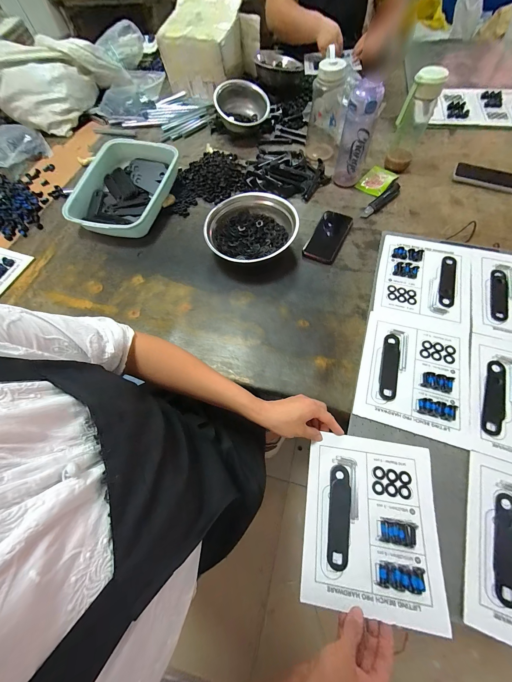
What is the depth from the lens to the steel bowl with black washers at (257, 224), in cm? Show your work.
Edges: (203, 227), (299, 227)
Physical span parallel to the image plane ≈ 23.7 cm
Span in the image = 299 - 203 = 96 px
Focal length ≈ 240 px
Depth = focal length × physical span / span in the image = 240 × 23.7 / 96 = 59.2 cm
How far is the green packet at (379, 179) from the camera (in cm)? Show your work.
Edges: (355, 187), (398, 177)
Physical span parallel to the image plane ≈ 12.6 cm
Span in the image = √((398 - 355)² + (187 - 177)²) = 44 px
Depth = focal length × physical span / span in the image = 240 × 12.6 / 44 = 68.7 cm
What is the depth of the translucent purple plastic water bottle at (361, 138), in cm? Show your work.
Edges: (371, 79), (342, 187)
Physical span parallel to the image plane ≈ 28.6 cm
Span in the image = √((371 - 342)² + (187 - 79)²) = 112 px
Depth = focal length × physical span / span in the image = 240 × 28.6 / 112 = 61.3 cm
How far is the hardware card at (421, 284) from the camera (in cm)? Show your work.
Edges: (376, 271), (470, 285)
Physical span parallel to the image plane ≈ 21.0 cm
Span in the image = √((470 - 376)² + (285 - 271)²) = 95 px
Depth = focal length × physical span / span in the image = 240 × 21.0 / 95 = 53.1 cm
